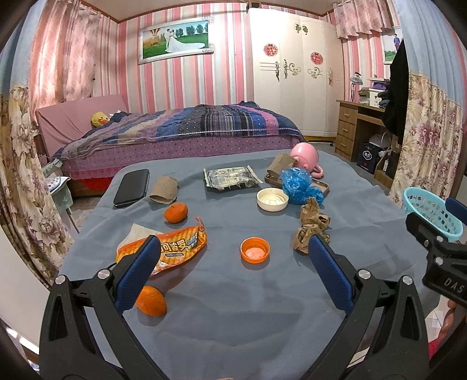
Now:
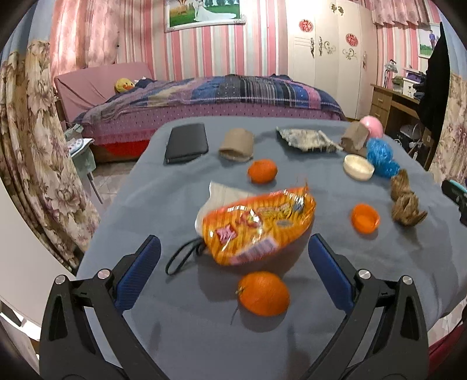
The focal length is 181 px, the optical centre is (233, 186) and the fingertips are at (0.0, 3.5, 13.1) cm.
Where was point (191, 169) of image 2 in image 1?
[126, 212]
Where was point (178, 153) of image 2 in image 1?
[122, 198]
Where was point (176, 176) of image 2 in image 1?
[115, 218]
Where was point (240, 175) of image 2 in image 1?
[160, 217]
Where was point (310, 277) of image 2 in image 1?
[185, 295]
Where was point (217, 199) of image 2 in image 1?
[132, 237]
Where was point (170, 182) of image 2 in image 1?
[111, 222]
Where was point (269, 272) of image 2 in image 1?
[152, 286]
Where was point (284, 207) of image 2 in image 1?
[180, 242]
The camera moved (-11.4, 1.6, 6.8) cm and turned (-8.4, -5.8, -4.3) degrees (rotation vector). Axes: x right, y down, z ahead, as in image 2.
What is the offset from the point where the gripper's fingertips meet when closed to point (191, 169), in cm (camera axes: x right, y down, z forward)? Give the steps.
Match in image 1: (126, 212)
Lens distortion: too large to triangulate
Depth: about 25.9 cm
Right of the camera: about -6.2 cm
Down from the camera: about -2.4 cm
Offset = (right, down, depth) - fingertips = (-6.2, -2.4, 25.9) - (0.0, 3.5, 13.1) = (-6.2, -5.9, 12.8) cm
Between the fingers? no
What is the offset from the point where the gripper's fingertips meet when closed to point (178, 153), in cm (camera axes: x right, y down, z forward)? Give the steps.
Match in image 1: (122, 198)
Lens distortion: too large to triangulate
Depth: about 30.4 cm
Right of the camera: about -9.7 cm
Down from the camera: about -5.8 cm
Offset = (right, down, depth) - fingertips = (-9.7, -5.8, 30.4) - (0.0, 3.5, 13.1) = (-9.7, -9.3, 17.3) cm
Between the fingers? no
